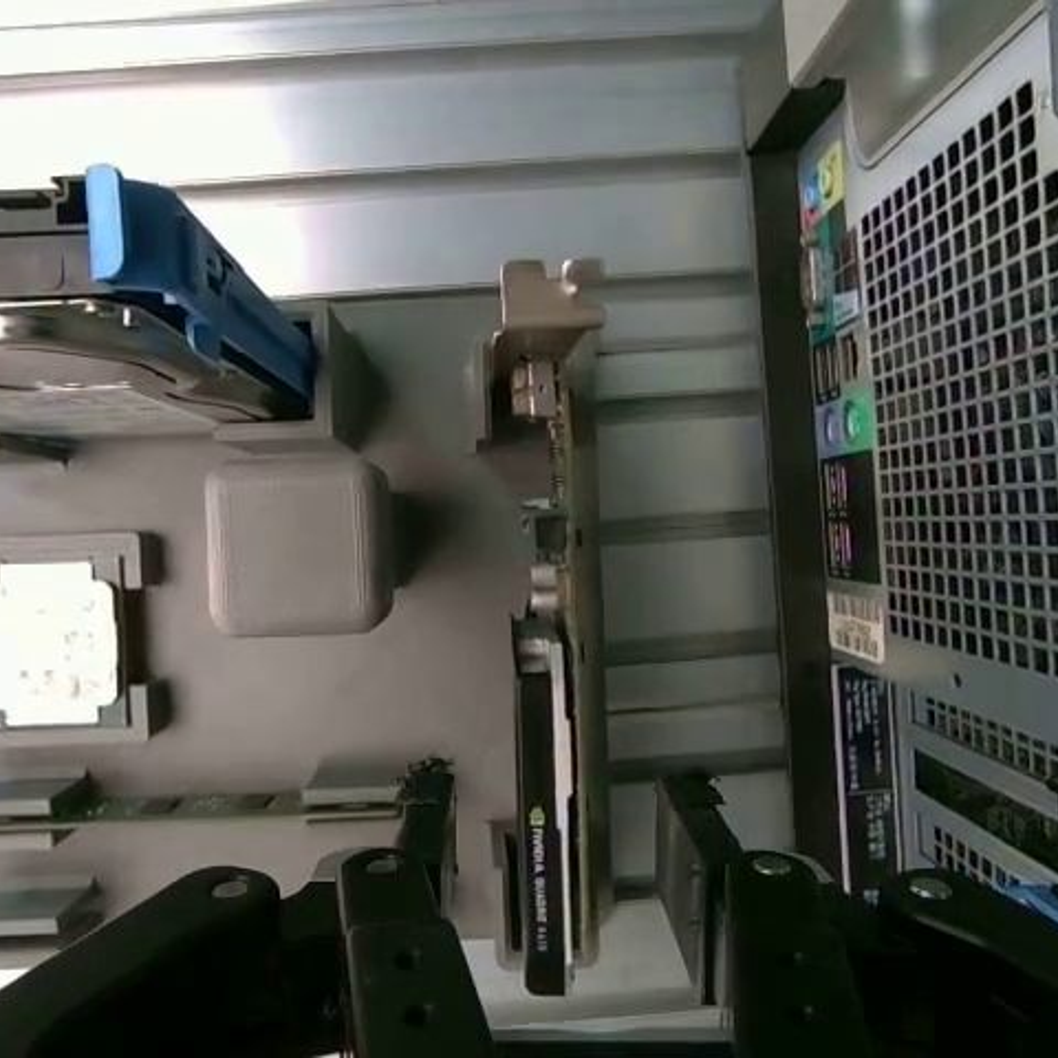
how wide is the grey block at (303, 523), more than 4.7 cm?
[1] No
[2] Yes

1

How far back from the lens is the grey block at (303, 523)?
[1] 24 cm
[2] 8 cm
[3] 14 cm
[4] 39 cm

3

